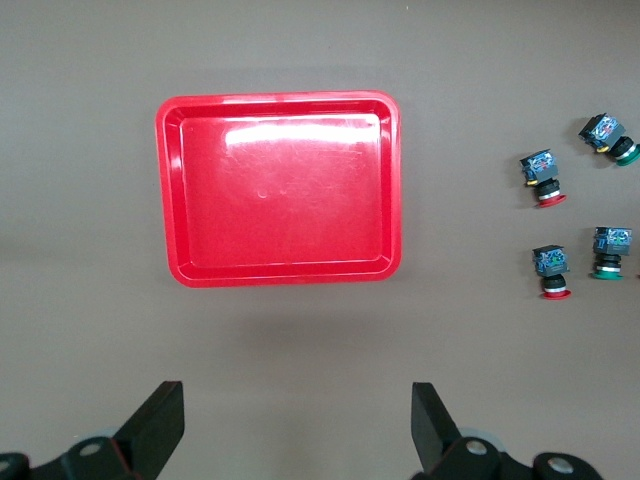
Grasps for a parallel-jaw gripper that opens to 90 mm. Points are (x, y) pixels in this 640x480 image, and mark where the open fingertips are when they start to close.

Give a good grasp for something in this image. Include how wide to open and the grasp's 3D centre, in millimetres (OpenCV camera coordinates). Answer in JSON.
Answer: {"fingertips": [[525, 202], [552, 147]], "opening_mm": 86, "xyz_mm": [315, -101, 562]}

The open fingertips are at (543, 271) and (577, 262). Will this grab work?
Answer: No

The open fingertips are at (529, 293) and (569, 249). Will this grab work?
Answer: Yes

